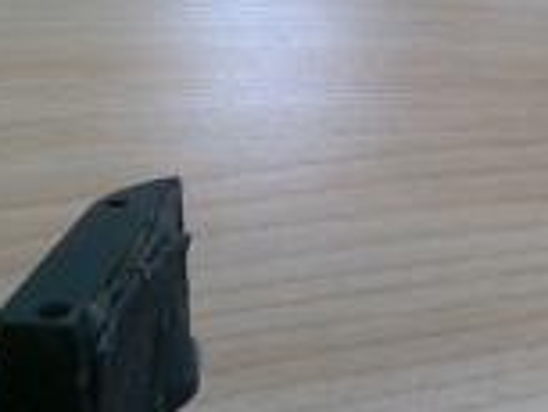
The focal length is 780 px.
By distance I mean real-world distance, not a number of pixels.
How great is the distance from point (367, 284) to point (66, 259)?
0.08m

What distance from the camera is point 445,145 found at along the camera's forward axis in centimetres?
18.2

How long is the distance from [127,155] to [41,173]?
0.058 ft

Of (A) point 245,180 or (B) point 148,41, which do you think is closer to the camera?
(A) point 245,180

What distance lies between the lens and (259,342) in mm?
138

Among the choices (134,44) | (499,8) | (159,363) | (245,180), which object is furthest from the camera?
(499,8)

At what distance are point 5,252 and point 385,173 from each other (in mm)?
80

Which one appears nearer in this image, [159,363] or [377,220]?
[159,363]

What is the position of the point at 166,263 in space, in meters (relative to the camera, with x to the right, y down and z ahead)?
(-0.012, 0.006, 0.087)

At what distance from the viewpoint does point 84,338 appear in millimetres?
67

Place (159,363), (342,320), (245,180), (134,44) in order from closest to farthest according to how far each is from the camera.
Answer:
(159,363) → (342,320) → (245,180) → (134,44)

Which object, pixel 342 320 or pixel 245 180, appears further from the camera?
pixel 245 180

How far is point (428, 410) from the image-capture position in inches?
5.20

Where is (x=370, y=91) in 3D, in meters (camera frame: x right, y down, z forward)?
(0.024, -0.028, 0.193)

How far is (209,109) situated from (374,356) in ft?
0.24

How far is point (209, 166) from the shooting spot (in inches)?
6.60

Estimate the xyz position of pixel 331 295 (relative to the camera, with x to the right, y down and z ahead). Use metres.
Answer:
(0.011, 0.017, 0.147)

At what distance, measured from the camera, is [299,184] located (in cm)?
16.7

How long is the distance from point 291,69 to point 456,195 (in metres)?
0.05

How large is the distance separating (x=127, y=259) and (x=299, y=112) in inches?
4.33

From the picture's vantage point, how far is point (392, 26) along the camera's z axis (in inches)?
8.43

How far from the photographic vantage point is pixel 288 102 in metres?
0.19

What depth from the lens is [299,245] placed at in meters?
0.15
